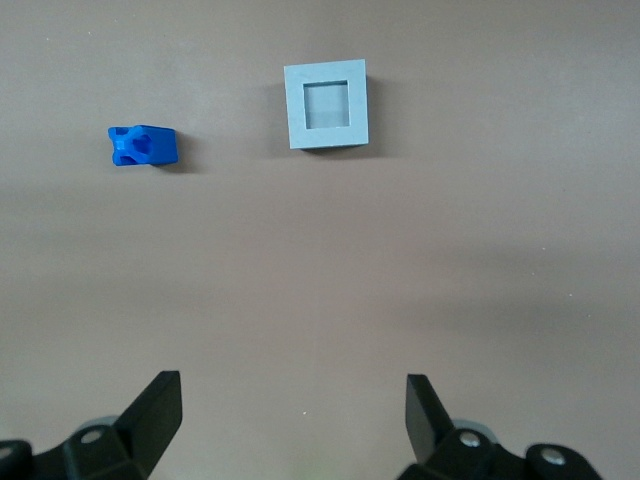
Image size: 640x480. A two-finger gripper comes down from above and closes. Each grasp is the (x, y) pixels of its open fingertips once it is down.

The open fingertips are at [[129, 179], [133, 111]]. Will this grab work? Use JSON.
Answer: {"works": true}

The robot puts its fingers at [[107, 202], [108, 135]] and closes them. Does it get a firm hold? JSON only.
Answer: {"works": false, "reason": "misses"}

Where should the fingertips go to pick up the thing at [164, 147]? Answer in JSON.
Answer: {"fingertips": [[135, 175], [149, 118]]}

